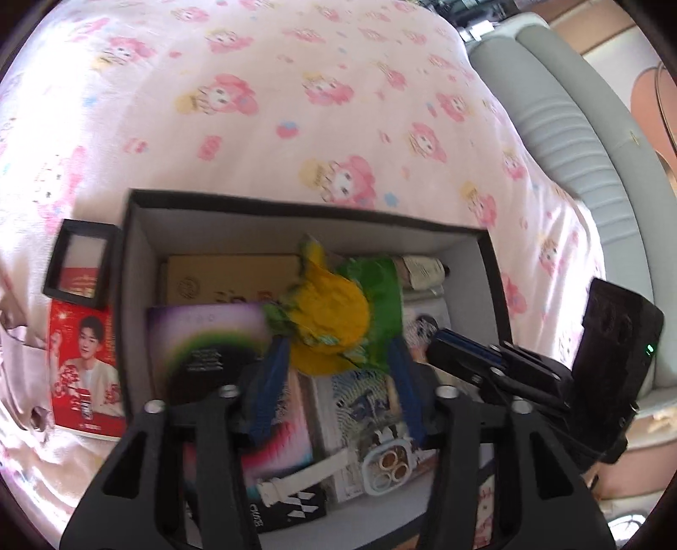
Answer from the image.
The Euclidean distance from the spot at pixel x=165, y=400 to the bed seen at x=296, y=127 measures 29.9cm.
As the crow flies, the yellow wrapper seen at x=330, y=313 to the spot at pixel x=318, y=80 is 35.3cm.
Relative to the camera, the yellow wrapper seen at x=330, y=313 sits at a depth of 14.9cm.
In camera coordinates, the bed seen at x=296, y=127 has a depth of 26.8cm.
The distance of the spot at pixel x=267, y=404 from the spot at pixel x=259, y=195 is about 19.8cm.
